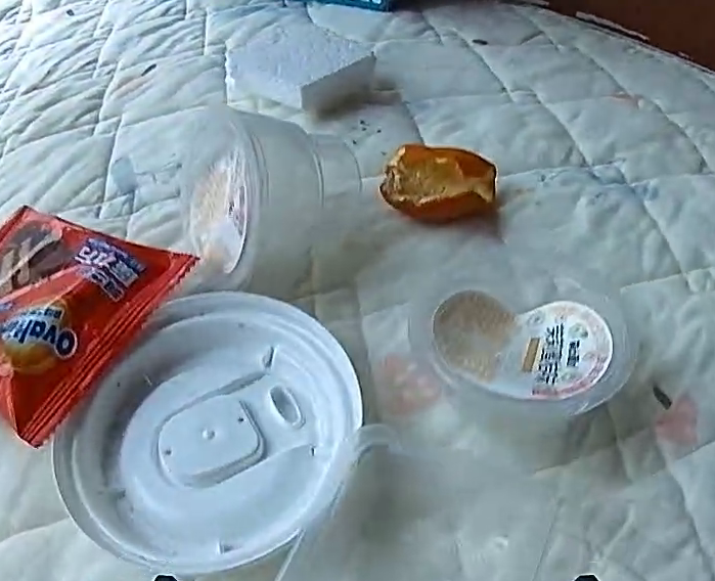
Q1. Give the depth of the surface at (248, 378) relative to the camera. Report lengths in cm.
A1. The depth is 20.6 cm.

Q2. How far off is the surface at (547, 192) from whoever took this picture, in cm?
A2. Depth: 27.6 cm.

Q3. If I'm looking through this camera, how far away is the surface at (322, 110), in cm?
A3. Depth: 31.9 cm.

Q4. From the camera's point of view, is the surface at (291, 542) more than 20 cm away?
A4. No

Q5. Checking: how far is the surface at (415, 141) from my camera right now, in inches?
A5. I'd say 11.9 in.

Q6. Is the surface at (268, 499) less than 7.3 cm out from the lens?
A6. No

